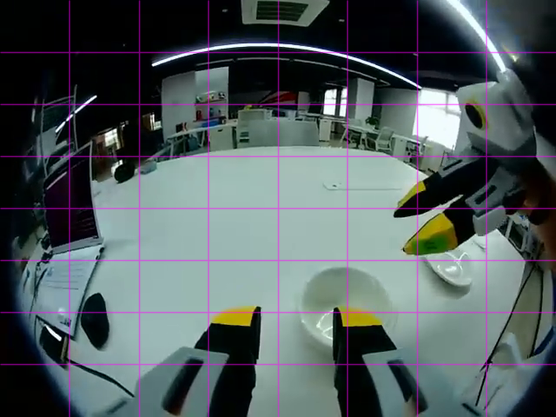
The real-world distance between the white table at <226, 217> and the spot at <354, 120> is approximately 200.3in.
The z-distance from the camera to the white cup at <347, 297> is 7.8in.
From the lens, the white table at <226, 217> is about 15.4in away.
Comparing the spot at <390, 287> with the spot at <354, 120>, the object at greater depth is the spot at <354, 120>.
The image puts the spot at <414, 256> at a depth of 12.2in.
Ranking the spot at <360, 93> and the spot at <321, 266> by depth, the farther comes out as the spot at <360, 93>.
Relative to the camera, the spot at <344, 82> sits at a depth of 192.5in.
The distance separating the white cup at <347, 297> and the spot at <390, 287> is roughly 4.4in.
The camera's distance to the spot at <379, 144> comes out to 129.6in.
